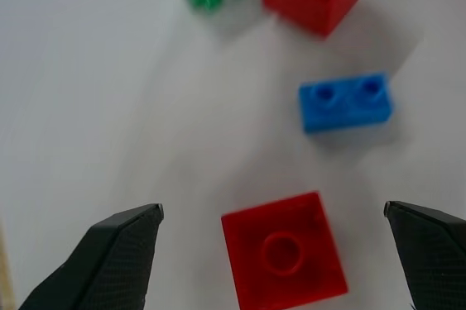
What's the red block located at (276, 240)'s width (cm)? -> 3.4 centimeters
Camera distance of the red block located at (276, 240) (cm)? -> 11.6 centimeters
